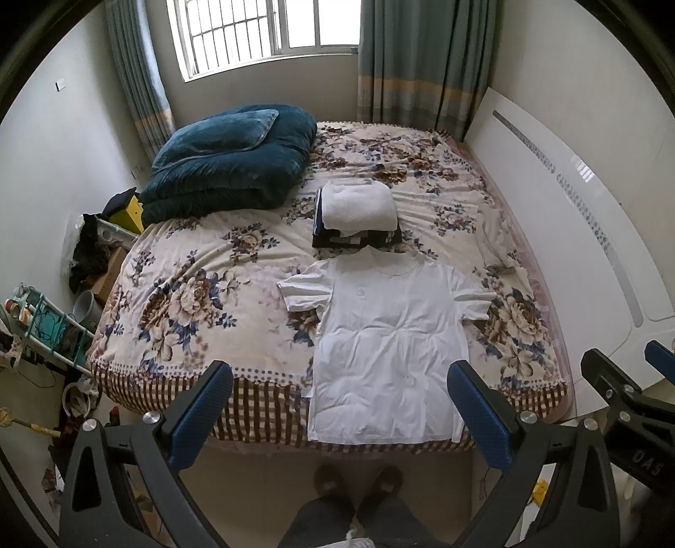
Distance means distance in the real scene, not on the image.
Operator: How far apart, point to point, are the spot at pixel column 330, row 235 and the spot at pixel column 255, row 430? Roughly is fine.
Robot: 625 millimeters
Operator: Check which of the spot at pixel column 399, row 185 and the spot at pixel column 255, row 430 is farther from the camera.
Robot: the spot at pixel column 399, row 185
Operator: Between the spot at pixel column 275, row 463 and the spot at pixel column 330, row 235, what's closest to the camera?
Robot: the spot at pixel column 330, row 235
Operator: For my depth test, please say which of the spot at pixel column 156, row 221 and the spot at pixel column 193, row 248 is the farther object.
Robot: the spot at pixel column 156, row 221
Operator: depth from camera for the spot at pixel column 156, row 377
Roughly is fine.
Robot: 589 millimeters
Operator: The spot at pixel column 156, row 221 and the spot at pixel column 275, row 463: distance? Roughly is fine.
Robot: 1303 millimeters
